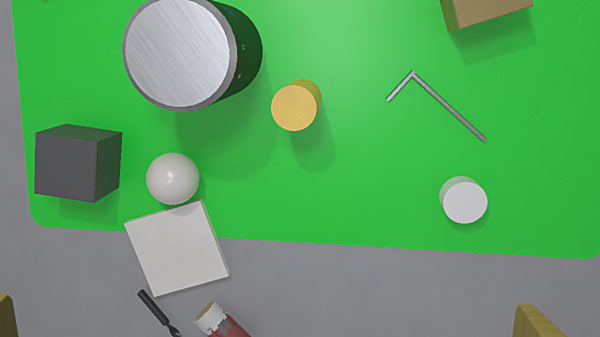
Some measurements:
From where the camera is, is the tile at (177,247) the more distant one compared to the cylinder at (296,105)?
Yes
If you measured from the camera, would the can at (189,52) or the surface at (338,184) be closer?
can at (189,52)
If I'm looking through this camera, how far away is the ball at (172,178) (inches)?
16.9
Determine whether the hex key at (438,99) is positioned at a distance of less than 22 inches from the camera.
Yes
